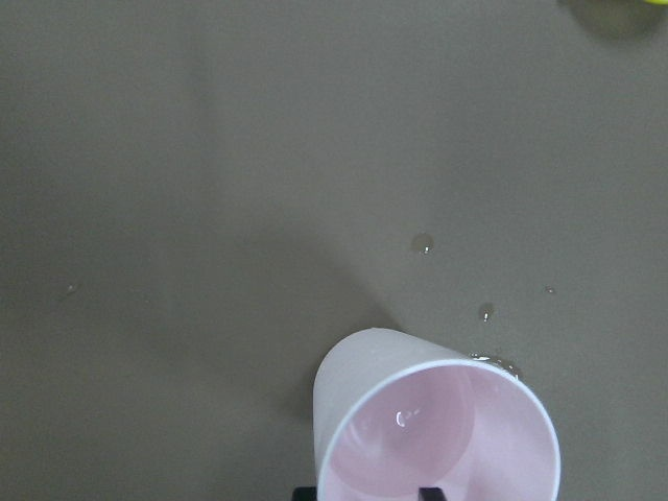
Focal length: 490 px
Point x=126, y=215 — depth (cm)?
20
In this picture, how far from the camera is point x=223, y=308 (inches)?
8
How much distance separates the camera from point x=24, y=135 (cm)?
19
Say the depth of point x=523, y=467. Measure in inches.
7
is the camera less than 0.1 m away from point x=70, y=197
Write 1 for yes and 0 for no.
0
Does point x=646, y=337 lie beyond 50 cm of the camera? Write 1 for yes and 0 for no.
0
